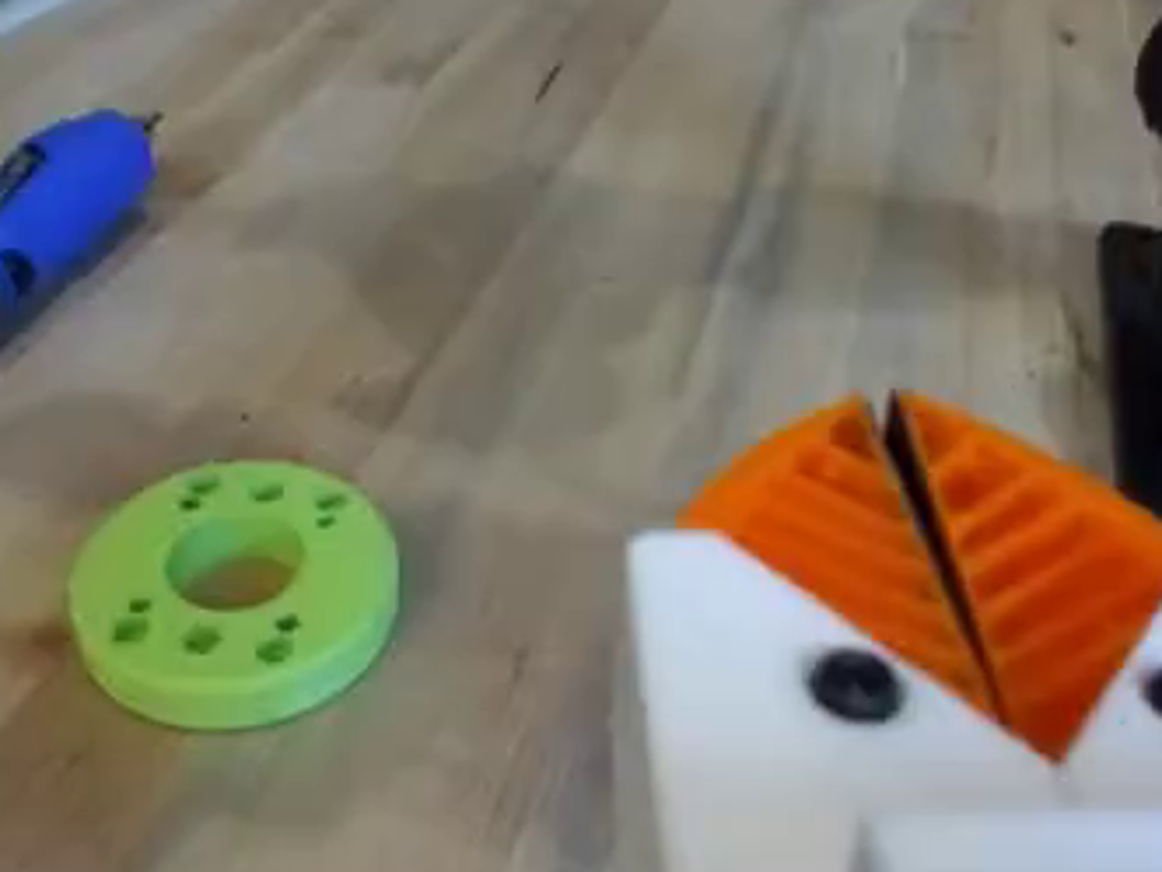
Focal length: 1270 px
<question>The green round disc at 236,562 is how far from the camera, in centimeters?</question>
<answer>Approx. 37.4 centimeters.</answer>
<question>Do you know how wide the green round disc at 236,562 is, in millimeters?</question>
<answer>Approx. 88 millimeters.</answer>
